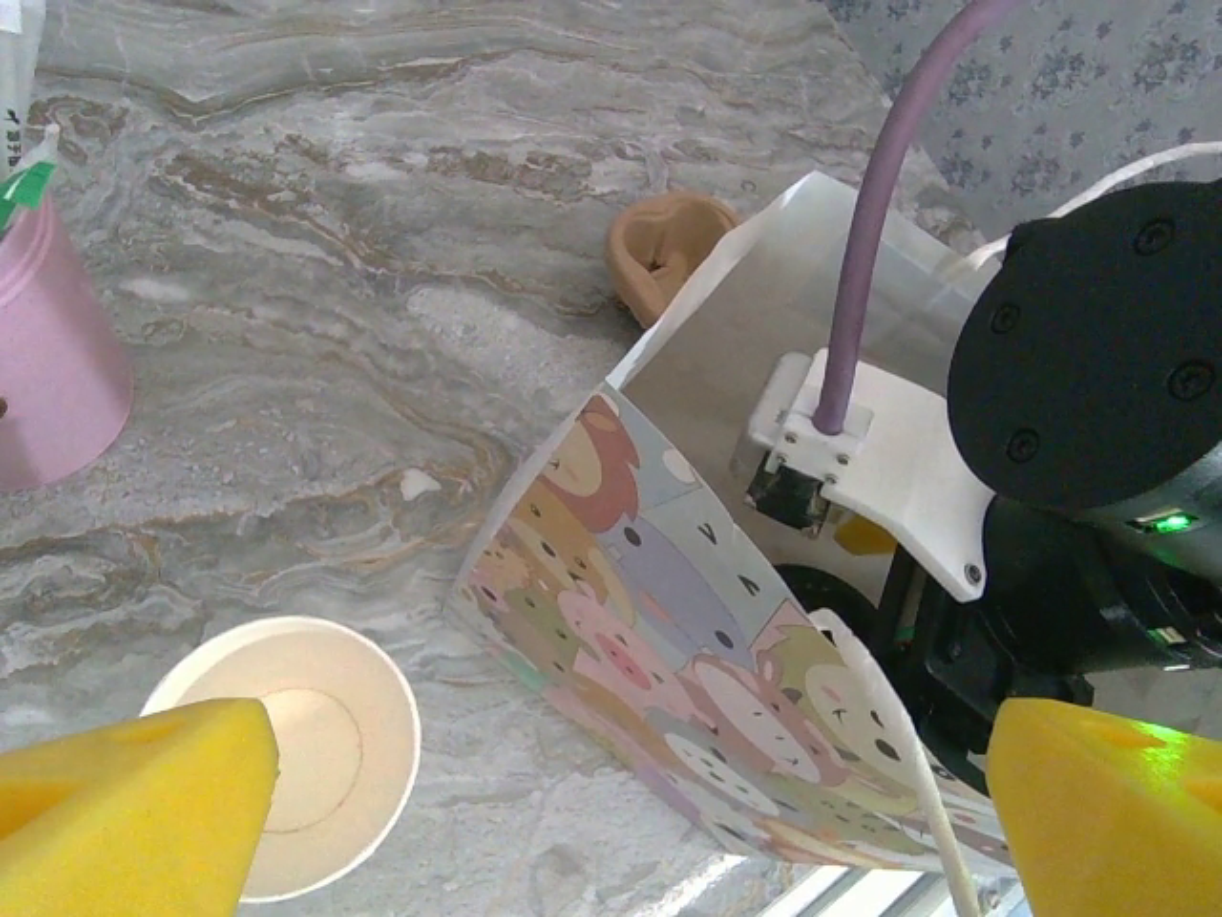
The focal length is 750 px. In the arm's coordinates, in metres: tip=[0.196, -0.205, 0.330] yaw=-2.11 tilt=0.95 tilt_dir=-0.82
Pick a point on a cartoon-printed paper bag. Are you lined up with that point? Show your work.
Cartoon-printed paper bag: pixel (621, 581)
Spot straight below the gripper: (401, 800)
Offset right in the image ≈ 0.042 m
Offset up in the image ≈ 0.058 m
Image right, in the arm's axes = (cos(yaw), sin(yaw)) = (cos(-2.11), sin(-2.11)) = (-0.513, -0.858)
Image up, in the arm's axes = (-sin(yaw), cos(yaw)) = (0.858, -0.513)
Move = offset right · image right + offset up · image up = 0.042 · (-0.513, -0.858) + 0.058 · (0.858, -0.513) = (0.028, -0.066) m
Goal = tip + move = (0.196, -0.205) + (0.028, -0.066) = (0.224, -0.271) m
Distance to move = √(0.028² + (-0.066)²) = 0.072 m
Lined up (within 0.02 m)? 0.072 ≥ 0.02, so no
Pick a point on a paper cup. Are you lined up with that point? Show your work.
Paper cup: pixel (337, 698)
Spot straight below the gripper: (401, 800)
Offset right in the image ≈ -0.036 m
Offset up in the image ≈ 0.041 m
Image right, in the arm's axes = (cos(yaw), sin(yaw)) = (cos(-2.11), sin(-2.11)) = (-0.513, -0.858)
Image up, in the arm's axes = (-sin(yaw), cos(yaw)) = (0.858, -0.513)
Move = offset right · image right + offset up · image up = -0.036 · (-0.513, -0.858) + 0.041 · (0.858, -0.513) = (0.054, 0.010) m
Goal = tip + move = (0.196, -0.205) + (0.054, 0.010) = (0.250, -0.195) m
Distance to move = √(0.054² + 0.010²) = 0.055 m
Lined up (within 0.02 m)? 0.055 ≥ 0.02, so no
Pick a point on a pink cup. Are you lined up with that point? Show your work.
Pink cup: pixel (65, 371)
Spot straight below the gripper: (401, 800)
Offset right in the image ≈ -0.164 m
Offset up in the image ≈ 0.159 m
Image right, in the arm's axes = (cos(yaw), sin(yaw)) = (cos(-2.11), sin(-2.11)) = (-0.513, -0.858)
Image up, in the arm's axes = (-sin(yaw), cos(yaw)) = (0.858, -0.513)
Move = offset right · image right + offset up · image up = -0.164 · (-0.513, -0.858) + 0.159 · (0.858, -0.513) = (0.221, 0.059) m
Goal = tip + move = (0.196, -0.205) + (0.221, 0.059) = (0.417, -0.146) m
Distance to move = √(0.221² + 0.059²) = 0.229 m
Lined up (within 0.02 m)? 0.229 ≥ 0.02, so no
